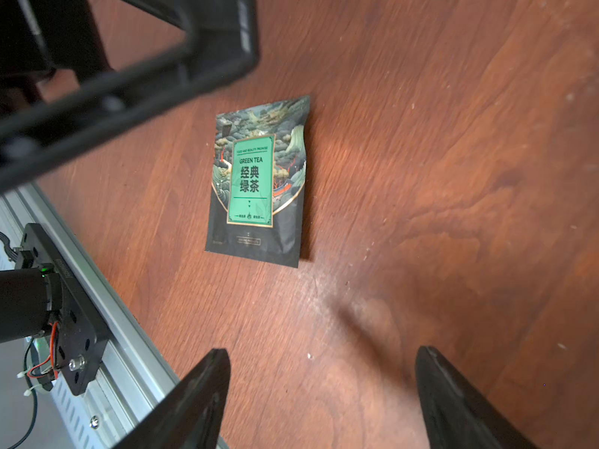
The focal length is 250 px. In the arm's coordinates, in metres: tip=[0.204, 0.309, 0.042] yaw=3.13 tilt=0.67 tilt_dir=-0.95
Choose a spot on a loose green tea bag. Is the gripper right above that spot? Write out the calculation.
Loose green tea bag: pixel (258, 179)
Going straight down, the gripper lands at: (355, 332)
Offset right in the picture ≈ -0.059 m
Offset up in the picture ≈ 0.077 m
Picture right, in the arm's axes = (cos(yaw), sin(yaw)) = (cos(3.13), sin(3.13)) = (-1.000, 0.012)
Picture up, in the arm's axes = (-sin(yaw), cos(yaw)) = (-0.012, -1.000)
Move = offset right × picture right + offset up × picture up = -0.059 × (-1.000, 0.012) + 0.077 × (-0.012, -1.000) = (0.058, -0.078) m
Target = tip + move = (0.204, 0.309) + (0.058, -0.078) = (0.262, 0.231) m
Length of the move = √(0.058² + (-0.078)²) = 0.097 m
Lined up (within 0.02 m)? 0.097 ≥ 0.02, so no
